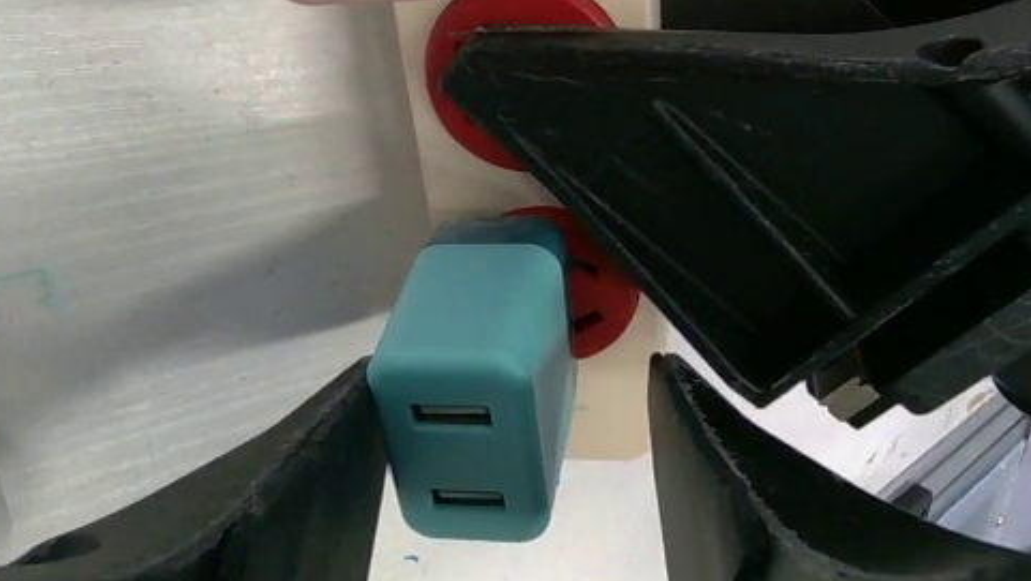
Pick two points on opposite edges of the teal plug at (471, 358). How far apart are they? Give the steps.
Physical size ≈ 5.5 cm
Edge pixels: (471, 219), (471, 539)
Size in the image = 539 − 219 = 320 px
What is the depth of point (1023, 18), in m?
0.122
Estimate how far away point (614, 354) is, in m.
0.173
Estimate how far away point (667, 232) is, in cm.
14.3
